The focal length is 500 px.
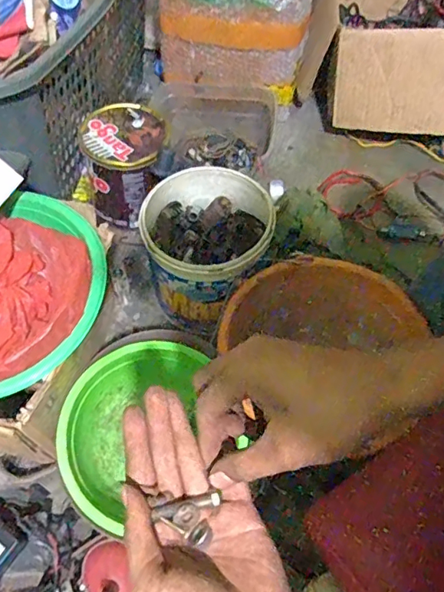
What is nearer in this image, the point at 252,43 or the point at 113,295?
the point at 113,295

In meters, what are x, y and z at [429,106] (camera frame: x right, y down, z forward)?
(0.362, -0.331, 0.887)

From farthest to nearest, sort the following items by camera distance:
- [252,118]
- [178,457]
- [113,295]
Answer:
[252,118], [113,295], [178,457]

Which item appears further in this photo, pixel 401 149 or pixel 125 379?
pixel 401 149

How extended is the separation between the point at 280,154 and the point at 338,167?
4.65 inches

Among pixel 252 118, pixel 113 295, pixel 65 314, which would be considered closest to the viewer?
pixel 65 314

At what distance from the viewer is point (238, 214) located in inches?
28.36

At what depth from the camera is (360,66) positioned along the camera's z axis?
86.2 centimetres

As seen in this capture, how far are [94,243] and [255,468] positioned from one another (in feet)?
1.261

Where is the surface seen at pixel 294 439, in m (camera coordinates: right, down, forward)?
(0.042, 0.084, 0.302)

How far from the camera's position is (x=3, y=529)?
0.581 metres

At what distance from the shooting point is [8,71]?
664 mm

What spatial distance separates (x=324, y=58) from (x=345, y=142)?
165 millimetres

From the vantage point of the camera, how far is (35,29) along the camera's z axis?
66.4cm

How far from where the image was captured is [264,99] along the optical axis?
952 millimetres

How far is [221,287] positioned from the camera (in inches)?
26.47

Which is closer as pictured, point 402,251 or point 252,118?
point 402,251

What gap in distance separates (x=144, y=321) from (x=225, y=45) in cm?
51.3

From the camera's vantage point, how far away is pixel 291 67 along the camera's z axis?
90.9cm

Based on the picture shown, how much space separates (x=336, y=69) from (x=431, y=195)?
0.944 feet

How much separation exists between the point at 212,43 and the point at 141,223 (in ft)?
1.402

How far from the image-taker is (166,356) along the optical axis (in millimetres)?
665

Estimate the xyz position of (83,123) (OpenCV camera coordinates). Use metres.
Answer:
(-0.224, -0.278, 0.791)
